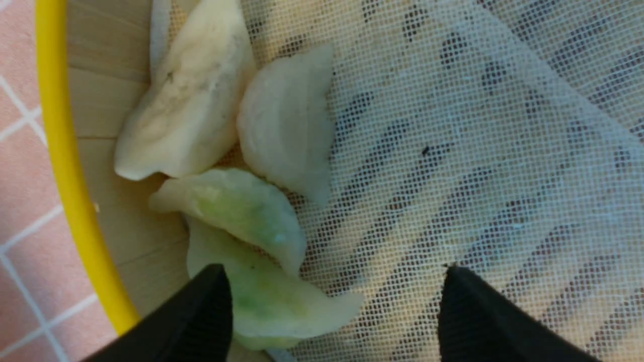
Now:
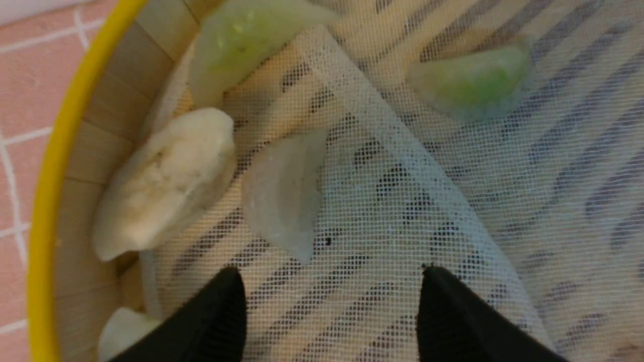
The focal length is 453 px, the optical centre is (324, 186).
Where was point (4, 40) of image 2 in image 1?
out of view
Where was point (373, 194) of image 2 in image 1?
[437, 61]
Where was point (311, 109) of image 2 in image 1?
out of view
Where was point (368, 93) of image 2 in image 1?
out of view
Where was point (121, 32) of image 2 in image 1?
out of view
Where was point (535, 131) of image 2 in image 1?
out of view
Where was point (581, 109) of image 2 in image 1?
out of view
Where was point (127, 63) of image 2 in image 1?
out of view
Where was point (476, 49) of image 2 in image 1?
out of view
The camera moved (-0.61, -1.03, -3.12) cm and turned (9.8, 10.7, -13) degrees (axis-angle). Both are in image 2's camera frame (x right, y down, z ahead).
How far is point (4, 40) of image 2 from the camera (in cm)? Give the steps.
In image 1: out of view, so can't triangulate
Depth ≈ 19.9 cm
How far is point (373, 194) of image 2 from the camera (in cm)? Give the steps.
In image 1: (437, 61)
Lens distortion: small
Corrected for the turn = (437, 61) rotated by (-9.8, -10.7, 13) degrees = (364, 161)
Parallax in y = 161 - 194 = -33 px
Pixels from centre = 161 - 186 = -25 px
Depth = (focal length * move down - pixels from centre * move ahead) / parallax = (453 * (-1.03) - (-25) * (-3.12)) / (-33) = (-466.59 - 78) / (-33) = -544.59 / (-33) = 16.5 cm
